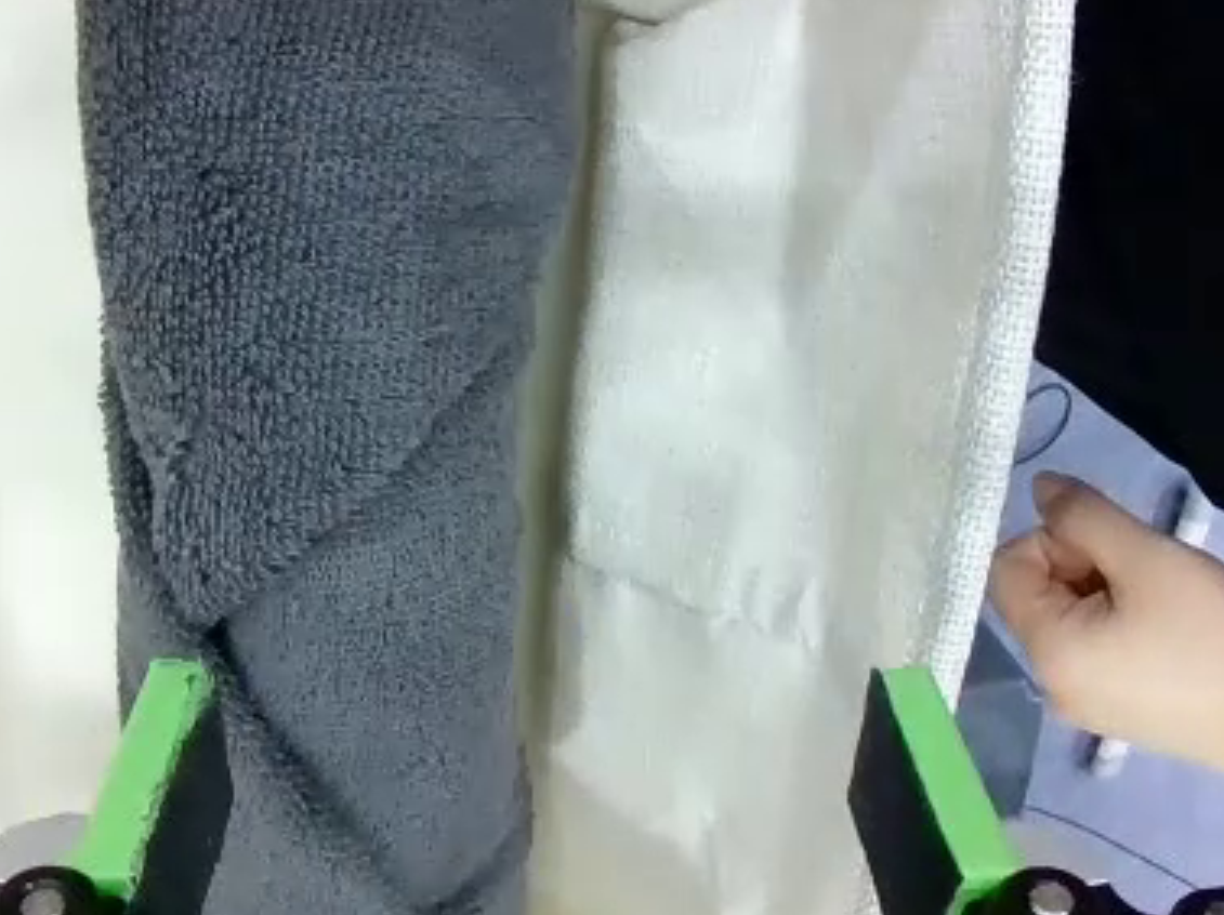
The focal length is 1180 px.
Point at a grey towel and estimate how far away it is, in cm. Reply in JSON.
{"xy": [329, 121], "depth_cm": 15.5}
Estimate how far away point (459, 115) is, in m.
0.164
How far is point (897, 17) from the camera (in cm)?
16.3
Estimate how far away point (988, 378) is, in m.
0.156
